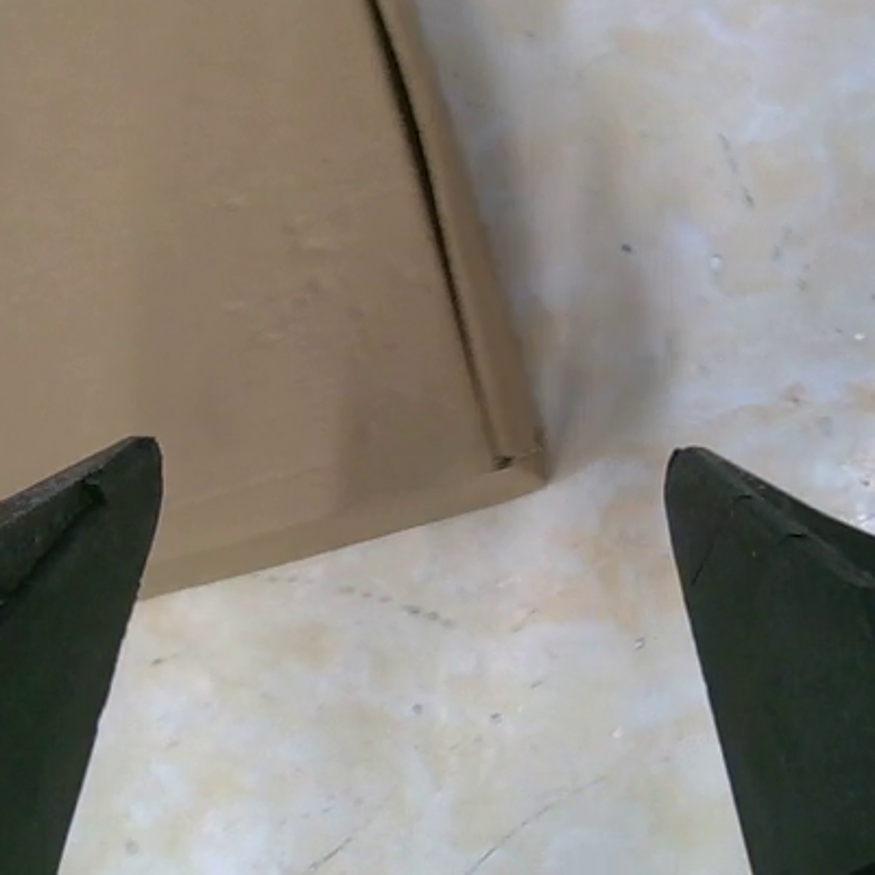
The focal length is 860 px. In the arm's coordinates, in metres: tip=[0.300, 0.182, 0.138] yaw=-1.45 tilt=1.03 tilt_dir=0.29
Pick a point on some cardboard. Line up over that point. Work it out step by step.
Cardboard: at (142, 188)
Going straight down, the gripper lands at: (473, 474)
Error right in the image ≈ -0.089 m
Error up in the image ≈ 0.077 m
Image right, in the arm's axes = (cos(yaw), sin(yaw)) = (cos(-1.45), sin(-1.45)) = (0.121, -0.993)
Image up, in the arm's axes = (-sin(yaw), cos(yaw)) = (0.993, 0.121)
Move = error right × image right + error up × image up = -0.089 × (0.121, -0.993) + 0.077 × (0.993, 0.121) = (0.066, 0.098) m
Target = tip + move = (0.300, 0.182) + (0.066, 0.098) = (0.366, 0.280) m
Distance to move = √(0.066² + 0.098²) = 0.118 m
Already lined up (within 0.02 m)? 0.118 ≥ 0.02, so no
